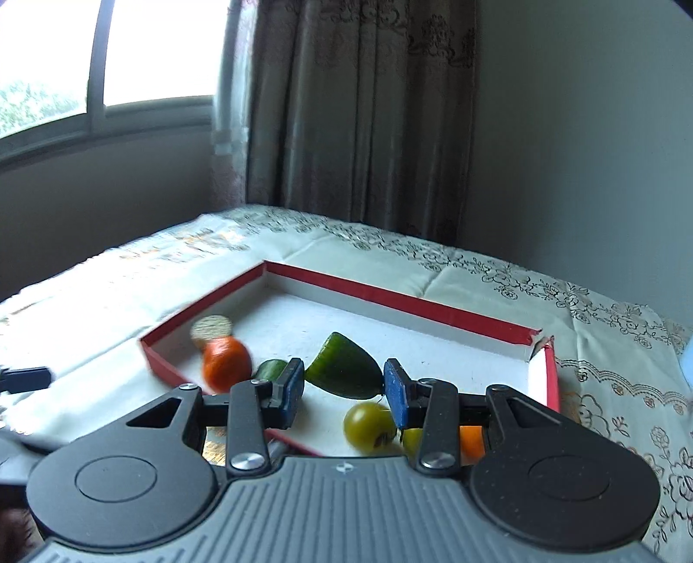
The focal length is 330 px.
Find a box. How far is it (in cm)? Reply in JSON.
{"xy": [282, 309], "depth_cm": 34.1}
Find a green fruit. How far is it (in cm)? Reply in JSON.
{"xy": [342, 368], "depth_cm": 13.8}
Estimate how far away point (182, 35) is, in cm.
62.7
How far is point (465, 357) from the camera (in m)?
0.28
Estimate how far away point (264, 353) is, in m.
0.28
